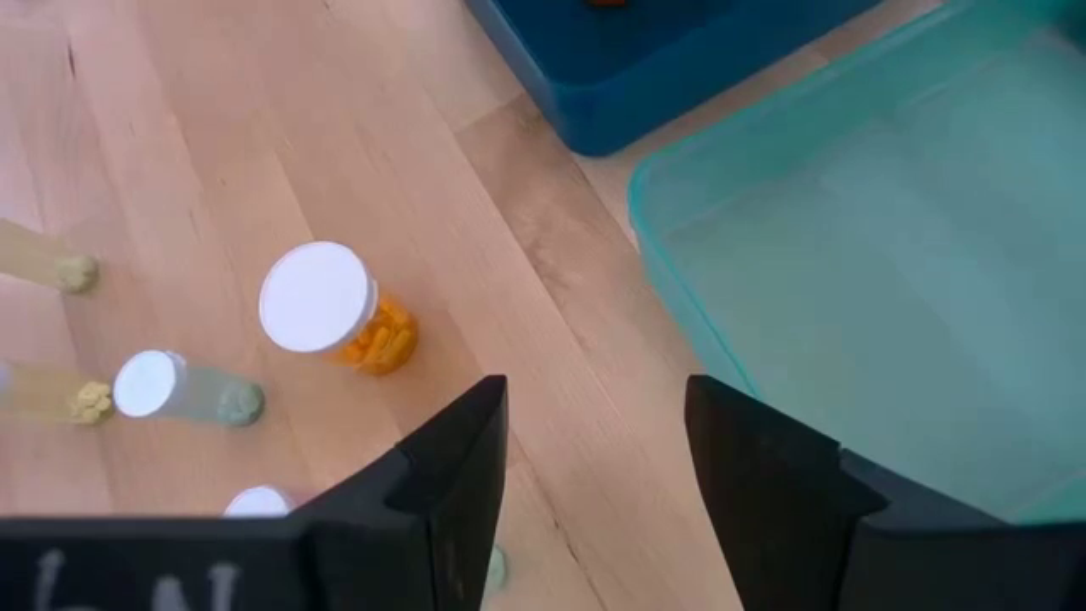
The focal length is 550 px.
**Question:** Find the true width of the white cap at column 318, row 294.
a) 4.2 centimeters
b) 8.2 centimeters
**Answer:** a) 4.2 centimeters

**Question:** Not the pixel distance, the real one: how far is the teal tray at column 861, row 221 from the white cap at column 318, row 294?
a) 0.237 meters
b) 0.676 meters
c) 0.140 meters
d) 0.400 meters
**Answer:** a) 0.237 meters

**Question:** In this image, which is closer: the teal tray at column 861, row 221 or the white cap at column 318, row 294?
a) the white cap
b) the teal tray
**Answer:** a) the white cap

